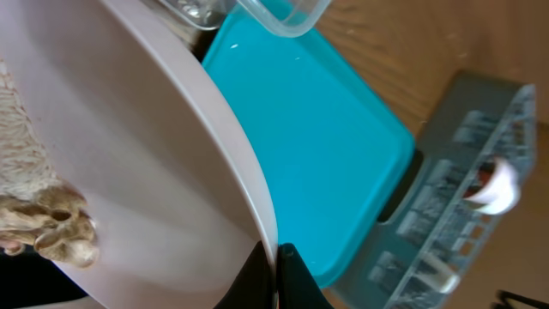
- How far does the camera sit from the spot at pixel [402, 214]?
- 0.496 m
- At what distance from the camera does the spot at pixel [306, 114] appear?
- 0.311 m
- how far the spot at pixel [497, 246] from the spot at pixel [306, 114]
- 1.020 m
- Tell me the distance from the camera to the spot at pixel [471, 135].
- 0.465 m
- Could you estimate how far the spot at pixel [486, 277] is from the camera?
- 0.934 m
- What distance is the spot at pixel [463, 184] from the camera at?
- 0.456 m
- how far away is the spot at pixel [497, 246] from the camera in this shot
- 0.939 m
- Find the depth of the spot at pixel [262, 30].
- 0.237 m
